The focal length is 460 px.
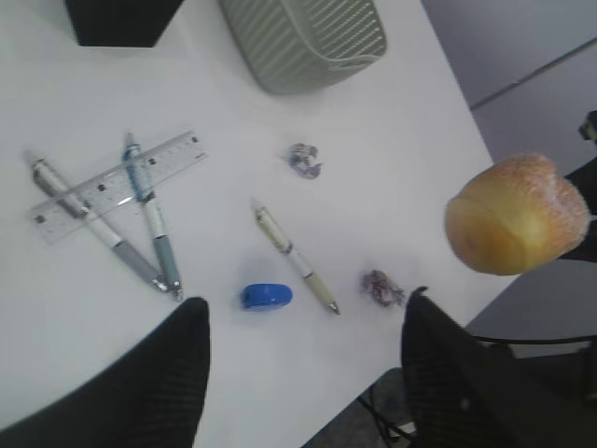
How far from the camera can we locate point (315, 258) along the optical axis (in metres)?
0.490

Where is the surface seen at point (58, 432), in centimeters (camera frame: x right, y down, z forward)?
(-3.3, 3.1, 6.4)

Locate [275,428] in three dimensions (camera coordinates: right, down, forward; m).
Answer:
(-0.020, 0.191, 0.401)

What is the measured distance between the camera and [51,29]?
15.31 inches

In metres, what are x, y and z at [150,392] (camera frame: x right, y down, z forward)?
(-0.025, 0.031, 0.077)

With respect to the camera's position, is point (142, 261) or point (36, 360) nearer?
point (36, 360)

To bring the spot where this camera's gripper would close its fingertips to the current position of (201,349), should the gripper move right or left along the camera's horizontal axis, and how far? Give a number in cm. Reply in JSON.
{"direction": "left", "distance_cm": 2.5}

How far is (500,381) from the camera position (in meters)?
0.080

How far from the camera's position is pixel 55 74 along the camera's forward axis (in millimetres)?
379

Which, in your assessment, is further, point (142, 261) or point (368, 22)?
point (368, 22)

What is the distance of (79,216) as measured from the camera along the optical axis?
0.348 metres

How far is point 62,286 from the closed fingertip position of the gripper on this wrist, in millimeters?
274

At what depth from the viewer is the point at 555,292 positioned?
0.969 m

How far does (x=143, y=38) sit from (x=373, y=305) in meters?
0.365

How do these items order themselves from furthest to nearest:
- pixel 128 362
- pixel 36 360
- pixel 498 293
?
pixel 498 293 > pixel 36 360 > pixel 128 362

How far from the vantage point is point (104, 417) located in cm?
6.8

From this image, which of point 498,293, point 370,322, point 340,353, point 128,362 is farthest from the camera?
point 498,293

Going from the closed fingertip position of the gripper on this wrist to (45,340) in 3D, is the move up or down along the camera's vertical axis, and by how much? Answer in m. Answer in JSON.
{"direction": "down", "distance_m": 0.058}

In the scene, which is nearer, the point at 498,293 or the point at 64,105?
the point at 64,105

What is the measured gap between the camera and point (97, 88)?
0.397m

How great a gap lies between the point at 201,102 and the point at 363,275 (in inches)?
10.23

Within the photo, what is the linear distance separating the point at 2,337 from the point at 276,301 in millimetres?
195

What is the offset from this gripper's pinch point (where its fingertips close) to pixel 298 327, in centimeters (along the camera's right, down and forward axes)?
(-0.3, 8.4, 32.8)

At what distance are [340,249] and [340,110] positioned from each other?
0.192m

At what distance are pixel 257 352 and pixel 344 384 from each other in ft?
0.354

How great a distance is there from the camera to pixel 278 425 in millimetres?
404

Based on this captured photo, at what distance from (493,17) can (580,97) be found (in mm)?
220
